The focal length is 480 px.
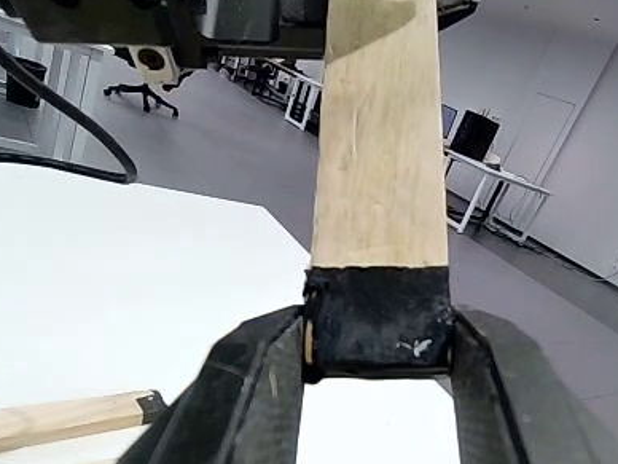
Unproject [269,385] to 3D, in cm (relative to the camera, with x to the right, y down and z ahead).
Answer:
(-0.6, 2.3, 7.3)

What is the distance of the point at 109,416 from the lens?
12.47 inches

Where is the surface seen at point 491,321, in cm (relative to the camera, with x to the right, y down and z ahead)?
(3.2, 1.5, 8.0)

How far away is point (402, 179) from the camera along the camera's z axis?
0.351 feet

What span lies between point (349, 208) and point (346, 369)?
0.035 meters

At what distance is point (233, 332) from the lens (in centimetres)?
8.2

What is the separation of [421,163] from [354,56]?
34 mm

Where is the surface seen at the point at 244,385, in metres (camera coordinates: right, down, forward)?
(-0.009, 0.021, 0.068)

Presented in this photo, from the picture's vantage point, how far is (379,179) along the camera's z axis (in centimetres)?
10.8

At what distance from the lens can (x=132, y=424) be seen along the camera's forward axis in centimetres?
32.7

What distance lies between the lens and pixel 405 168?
0.354 ft

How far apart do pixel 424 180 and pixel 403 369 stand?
0.136 feet

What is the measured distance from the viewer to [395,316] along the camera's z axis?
9.6 cm

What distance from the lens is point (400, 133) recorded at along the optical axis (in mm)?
112

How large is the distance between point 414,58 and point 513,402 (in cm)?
9.0

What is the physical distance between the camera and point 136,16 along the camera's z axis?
142mm
